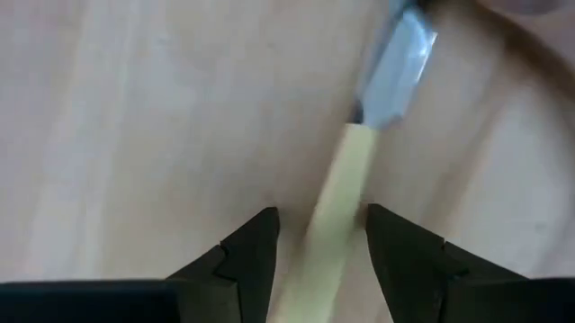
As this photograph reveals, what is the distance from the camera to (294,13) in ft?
0.29

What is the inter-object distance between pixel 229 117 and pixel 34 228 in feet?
0.30

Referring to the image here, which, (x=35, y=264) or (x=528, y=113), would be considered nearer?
(x=528, y=113)

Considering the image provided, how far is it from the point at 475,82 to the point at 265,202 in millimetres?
77

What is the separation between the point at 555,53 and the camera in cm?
8.6

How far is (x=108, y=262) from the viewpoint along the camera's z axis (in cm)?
11.4

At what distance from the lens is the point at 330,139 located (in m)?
0.09

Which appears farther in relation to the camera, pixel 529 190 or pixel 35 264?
pixel 35 264

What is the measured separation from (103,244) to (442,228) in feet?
0.41

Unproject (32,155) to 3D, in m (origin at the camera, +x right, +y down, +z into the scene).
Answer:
(-0.093, -0.002, 0.107)

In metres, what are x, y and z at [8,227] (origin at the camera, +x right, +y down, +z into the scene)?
(-0.109, 0.026, 0.114)

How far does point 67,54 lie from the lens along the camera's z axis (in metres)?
0.10

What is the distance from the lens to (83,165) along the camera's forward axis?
0.11 meters

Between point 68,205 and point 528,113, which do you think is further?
point 68,205

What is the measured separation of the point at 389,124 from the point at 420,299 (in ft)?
0.17

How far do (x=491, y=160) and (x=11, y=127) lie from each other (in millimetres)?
166

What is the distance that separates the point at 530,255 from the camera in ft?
0.33

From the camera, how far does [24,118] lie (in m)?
0.10

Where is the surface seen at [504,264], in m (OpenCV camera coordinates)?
(0.076, 0.036, 0.100)

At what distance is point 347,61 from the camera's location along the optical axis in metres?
0.09

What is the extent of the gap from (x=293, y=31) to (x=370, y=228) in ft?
0.23
